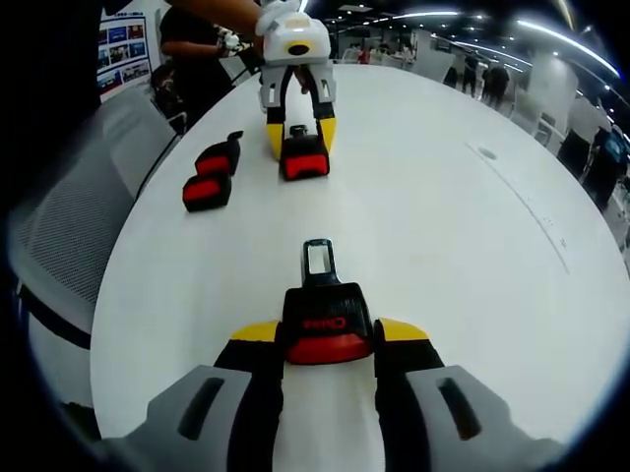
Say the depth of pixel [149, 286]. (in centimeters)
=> around 14.1 centimeters
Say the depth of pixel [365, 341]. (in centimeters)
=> around 9.4 centimeters
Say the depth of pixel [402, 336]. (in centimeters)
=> around 8.5 centimeters
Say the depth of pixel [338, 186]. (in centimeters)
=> around 21.8 centimeters
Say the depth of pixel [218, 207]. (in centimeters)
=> around 20.4 centimeters
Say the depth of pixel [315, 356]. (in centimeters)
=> around 9.2 centimeters
